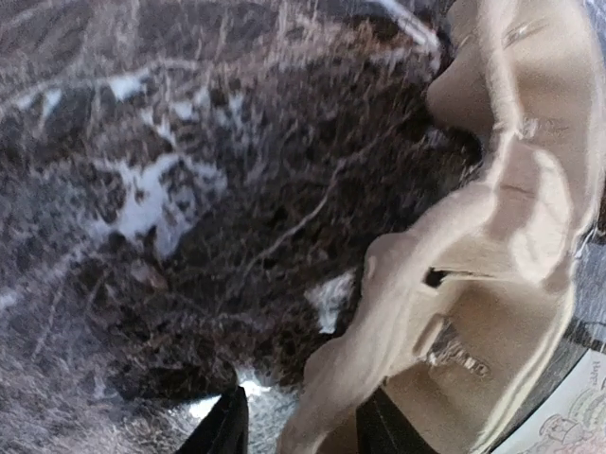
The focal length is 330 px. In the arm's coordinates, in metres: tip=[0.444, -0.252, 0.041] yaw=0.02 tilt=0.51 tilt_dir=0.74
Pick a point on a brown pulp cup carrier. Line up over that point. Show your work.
Brown pulp cup carrier: pixel (491, 246)
Going straight down, the gripper lands at: (285, 377)
Gap right in the image ≈ 0.043 m
Gap up in the image ≈ 0.049 m
Image right, in the arm's axes = (cos(yaw), sin(yaw)) = (cos(0.02), sin(0.02)) = (1.000, 0.020)
Image up, in the arm's axes = (-sin(yaw), cos(yaw)) = (-0.020, 1.000)
Move = gap right × image right + gap up × image up = 0.043 × (1.000, 0.020) + 0.049 × (-0.020, 1.000) = (0.042, 0.050) m
New position = tip + move = (0.444, -0.252) + (0.042, 0.050) = (0.486, -0.202) m
Length of the move = √(0.042² + 0.050²) = 0.065 m
Lined up before the move (within 0.02 m)? 0.065 ≥ 0.02, so no
